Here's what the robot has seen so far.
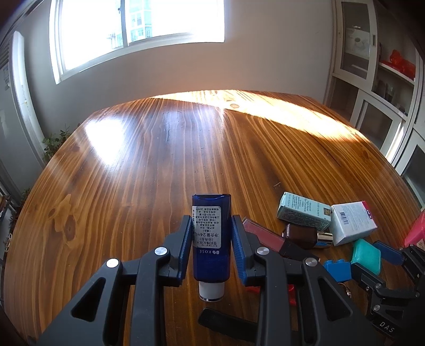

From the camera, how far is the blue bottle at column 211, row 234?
About 10.2 centimeters from the camera.
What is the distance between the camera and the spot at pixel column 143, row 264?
The spot at pixel column 143, row 264 sits about 6.4 centimeters away.
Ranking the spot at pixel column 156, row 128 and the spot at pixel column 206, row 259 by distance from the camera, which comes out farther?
The spot at pixel column 156, row 128 is further.
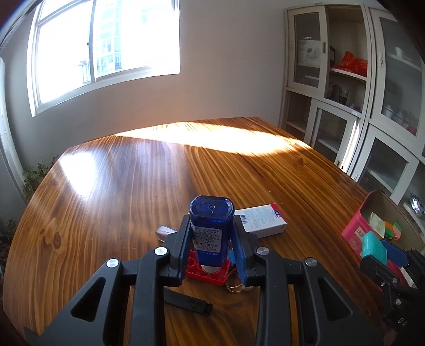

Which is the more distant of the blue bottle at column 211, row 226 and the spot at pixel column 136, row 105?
The farther one is the spot at pixel column 136, row 105.
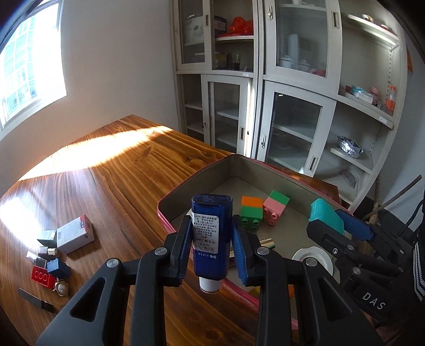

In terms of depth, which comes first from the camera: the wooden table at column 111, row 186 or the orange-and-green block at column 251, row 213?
The orange-and-green block is closer to the camera.
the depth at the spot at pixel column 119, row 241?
Depth: 21.3 centimeters.
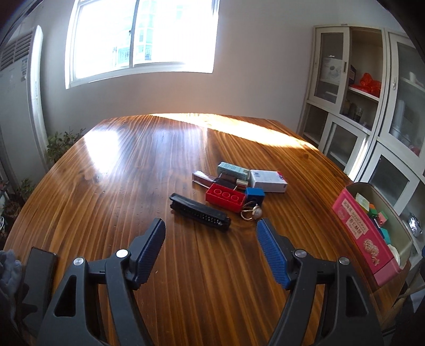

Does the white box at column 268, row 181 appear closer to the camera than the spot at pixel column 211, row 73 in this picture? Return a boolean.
true
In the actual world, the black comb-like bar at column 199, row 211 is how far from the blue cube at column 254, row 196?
9.8 centimeters or so.
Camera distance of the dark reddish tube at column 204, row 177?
About 31.5 centimeters from the camera.
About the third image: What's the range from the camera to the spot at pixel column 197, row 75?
About 131.0 centimeters from the camera.
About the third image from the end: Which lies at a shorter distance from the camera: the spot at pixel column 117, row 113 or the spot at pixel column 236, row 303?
That would be the spot at pixel column 236, row 303.
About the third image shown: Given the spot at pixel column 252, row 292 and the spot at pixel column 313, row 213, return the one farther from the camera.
That would be the spot at pixel column 252, row 292.
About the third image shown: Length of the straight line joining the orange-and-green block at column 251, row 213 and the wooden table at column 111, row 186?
Around 28.9 centimeters, point to point.
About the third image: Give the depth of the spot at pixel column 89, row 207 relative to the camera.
About 26.2 centimeters.
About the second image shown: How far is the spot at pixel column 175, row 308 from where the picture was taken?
Around 14.5 centimeters.
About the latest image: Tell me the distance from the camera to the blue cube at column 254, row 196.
Depth: 26.8 centimeters.
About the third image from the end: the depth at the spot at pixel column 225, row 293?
It's 16.5 centimeters away.
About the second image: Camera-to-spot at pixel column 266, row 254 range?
Estimated at 7.2 centimeters.
